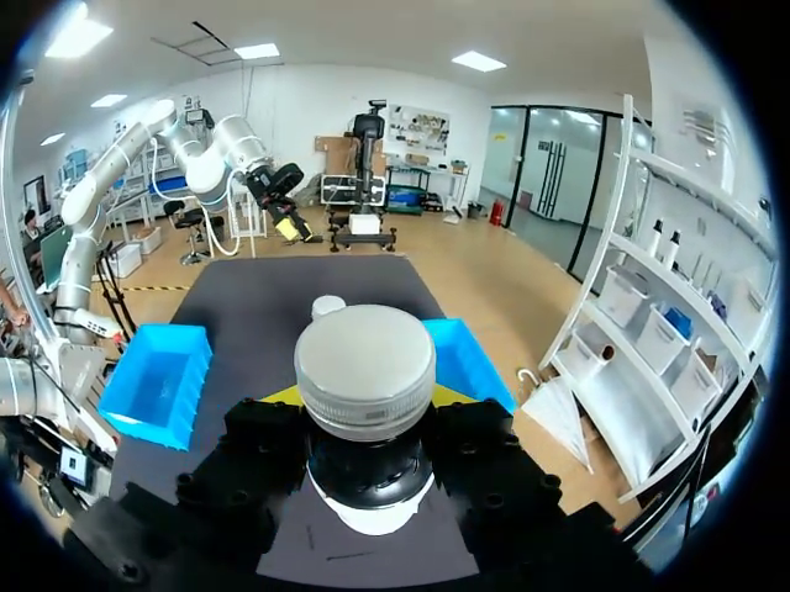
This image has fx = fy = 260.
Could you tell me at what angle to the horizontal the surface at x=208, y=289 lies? 0°
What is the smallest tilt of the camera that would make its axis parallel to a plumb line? 58°
